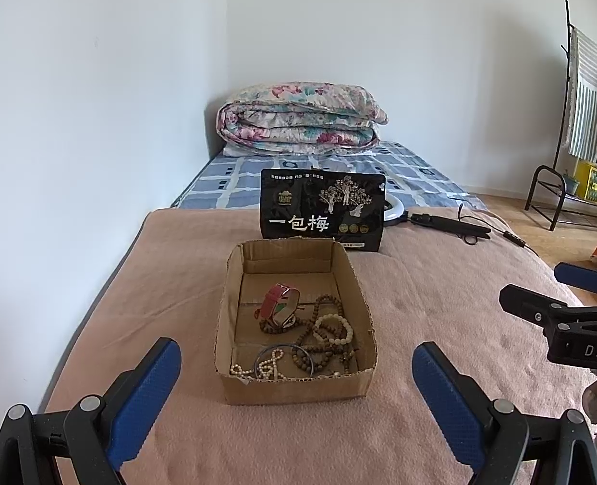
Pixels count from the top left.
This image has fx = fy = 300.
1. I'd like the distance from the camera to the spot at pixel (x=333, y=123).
121.8 cm
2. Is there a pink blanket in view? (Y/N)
Y
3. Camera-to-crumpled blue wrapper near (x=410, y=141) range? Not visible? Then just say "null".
null
